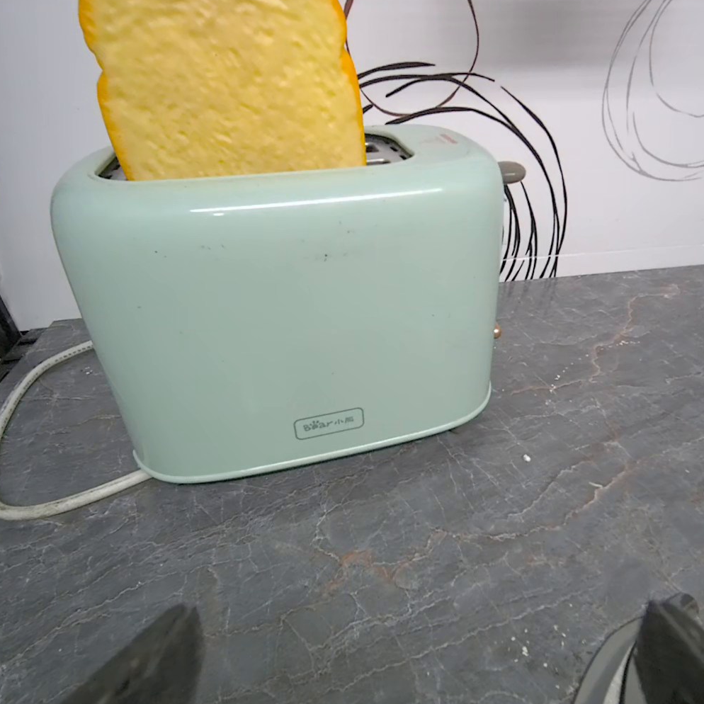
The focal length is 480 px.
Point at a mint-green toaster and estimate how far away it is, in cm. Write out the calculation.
Location: (287, 303)
Opposite edges: (84, 321), (497, 287)
Span in pixels = sqrt((497 - 84)^2 + (321 - 287)^2) = 414 px
Actual span ≈ 20.7 cm
Distance = focal length * actual span / span in pixels = 480 * 20.7 / 414 = 24.0 cm
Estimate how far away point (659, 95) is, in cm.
48.5
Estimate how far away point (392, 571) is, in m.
0.240
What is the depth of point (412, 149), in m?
0.260
